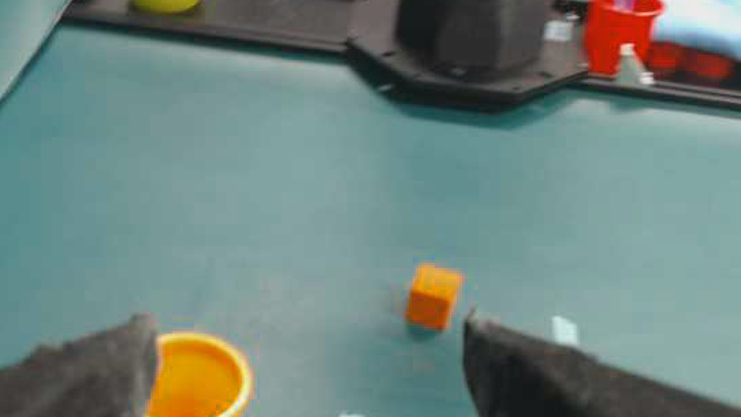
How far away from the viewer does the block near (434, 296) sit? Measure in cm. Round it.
Approximately 50 cm.

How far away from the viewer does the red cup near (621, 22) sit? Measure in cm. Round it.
Approximately 76 cm.

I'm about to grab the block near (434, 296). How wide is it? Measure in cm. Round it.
Just about 3 cm.

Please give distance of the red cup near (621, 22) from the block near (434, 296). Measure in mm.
roughly 416 mm

